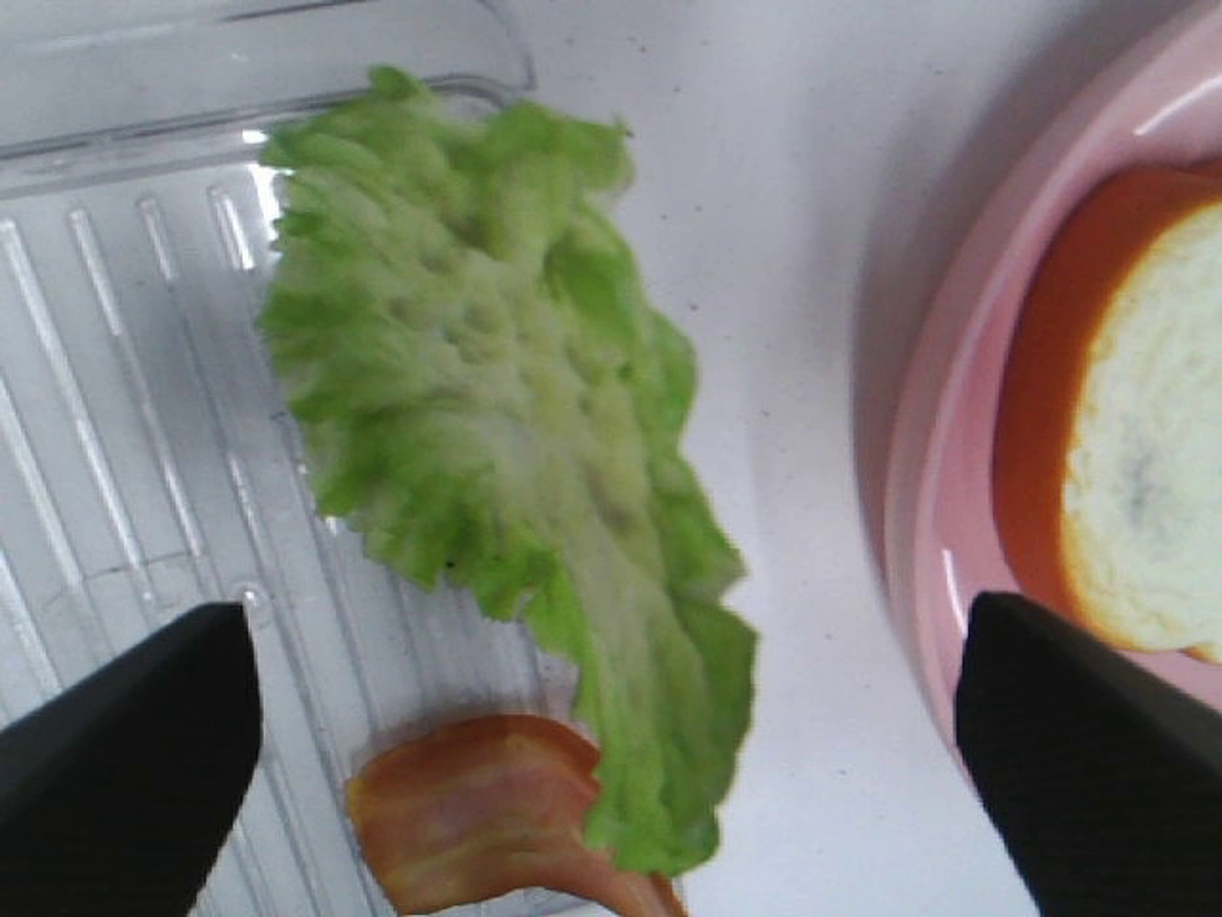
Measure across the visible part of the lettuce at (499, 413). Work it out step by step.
Physical size: about 10.1 cm
Opposite edges: (394, 69), (638, 869)
Size in the image = sqrt((638 - 394)^2 + (869 - 69)^2) = 836 px
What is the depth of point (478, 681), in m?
0.195
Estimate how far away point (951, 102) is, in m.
0.178
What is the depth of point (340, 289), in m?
0.151
